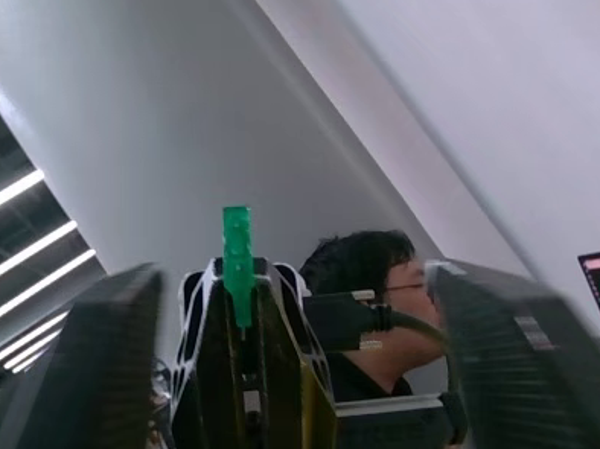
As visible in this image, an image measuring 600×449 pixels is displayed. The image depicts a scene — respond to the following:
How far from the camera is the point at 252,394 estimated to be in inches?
4.40

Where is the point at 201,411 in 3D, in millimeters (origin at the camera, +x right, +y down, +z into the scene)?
(-19, 35, 111)

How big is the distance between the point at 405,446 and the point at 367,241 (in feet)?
2.658

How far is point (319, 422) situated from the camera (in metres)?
0.119

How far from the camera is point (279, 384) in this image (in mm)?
110

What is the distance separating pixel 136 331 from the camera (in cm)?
8.5

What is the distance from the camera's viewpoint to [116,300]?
85 mm

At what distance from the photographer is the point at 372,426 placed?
0.148 meters

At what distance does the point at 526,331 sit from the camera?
0.241 ft

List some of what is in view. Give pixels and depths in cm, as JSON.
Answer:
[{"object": "green fuse", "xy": [238, 264], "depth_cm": 11.1}]

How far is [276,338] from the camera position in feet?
0.365

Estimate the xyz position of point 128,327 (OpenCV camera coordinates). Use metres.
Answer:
(-0.024, 0.014, 0.080)
